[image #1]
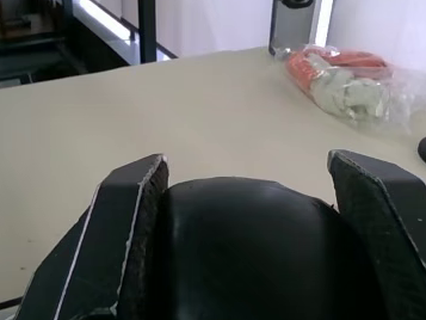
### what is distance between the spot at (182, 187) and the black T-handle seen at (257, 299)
About 1.1 inches.

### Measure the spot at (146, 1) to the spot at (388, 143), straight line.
48.3 inches or so.

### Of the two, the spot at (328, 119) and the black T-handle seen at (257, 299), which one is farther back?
The spot at (328, 119), by depth.

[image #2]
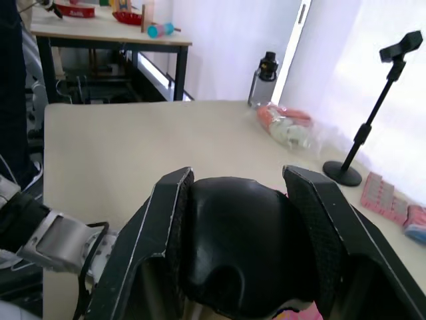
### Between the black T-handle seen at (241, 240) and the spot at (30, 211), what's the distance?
It comes to 12.4 inches.

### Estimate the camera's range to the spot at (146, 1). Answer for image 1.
Estimated at 66.3 inches.

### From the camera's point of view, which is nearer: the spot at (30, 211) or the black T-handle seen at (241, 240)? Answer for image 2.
The black T-handle seen at (241, 240) is nearer.

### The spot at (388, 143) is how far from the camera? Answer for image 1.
28.5 inches, roughly.

